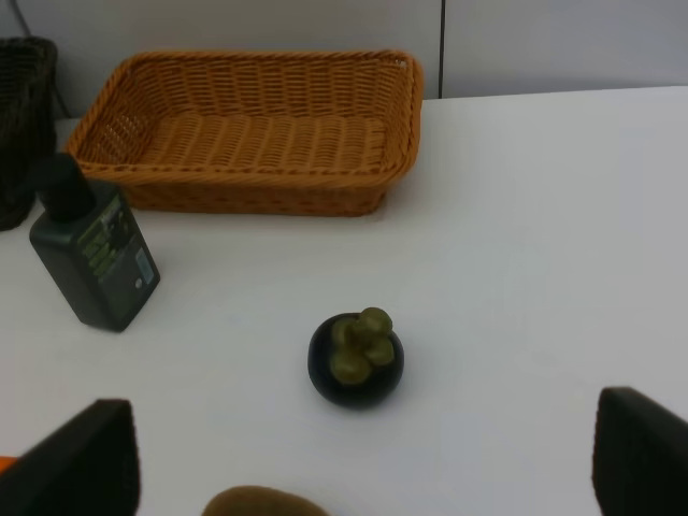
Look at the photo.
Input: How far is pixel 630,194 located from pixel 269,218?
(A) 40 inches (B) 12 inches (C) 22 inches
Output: (B) 12 inches
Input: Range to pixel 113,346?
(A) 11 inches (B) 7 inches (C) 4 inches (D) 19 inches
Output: (D) 19 inches
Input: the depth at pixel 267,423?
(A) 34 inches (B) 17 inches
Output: (B) 17 inches
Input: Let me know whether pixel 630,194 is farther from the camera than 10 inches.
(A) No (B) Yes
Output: (B) Yes
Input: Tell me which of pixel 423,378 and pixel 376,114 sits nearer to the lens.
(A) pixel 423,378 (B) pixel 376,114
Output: (A) pixel 423,378
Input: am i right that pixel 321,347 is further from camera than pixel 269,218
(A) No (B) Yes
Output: (A) No
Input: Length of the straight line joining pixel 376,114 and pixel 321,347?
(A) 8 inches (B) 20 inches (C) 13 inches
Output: (C) 13 inches
